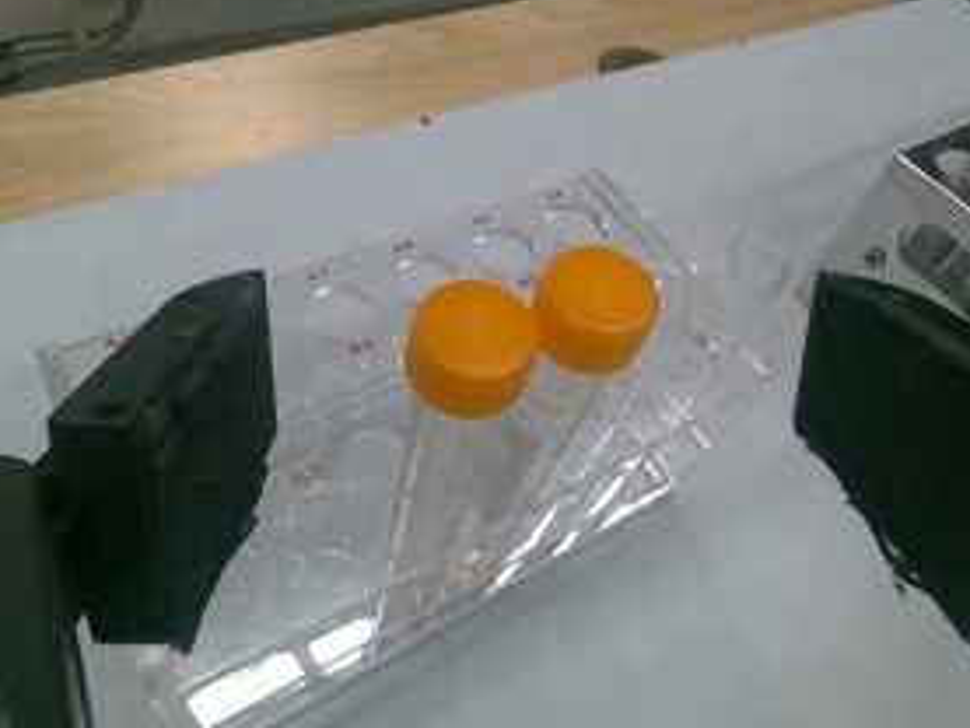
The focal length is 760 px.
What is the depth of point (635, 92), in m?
0.379
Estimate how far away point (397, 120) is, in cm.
37.4
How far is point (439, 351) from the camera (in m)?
0.117
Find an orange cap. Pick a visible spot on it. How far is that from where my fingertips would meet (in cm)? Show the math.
Where the fingertips would meet: at (522, 358), depth ≈ 11.4 cm
Orange cap: at (470, 341), depth ≈ 11.9 cm
Ahead = object depth − fingertip depth = 11.9 − 11.4 = 0.5 cm
Right of the fingertips ≈ -0.8 cm
Down from the fingertips ≈ -0.2 cm
Distance = √(ahead² + right² + down²) = √(0.5² + (-0.8)² + (-0.2)²) = 1.0 cm
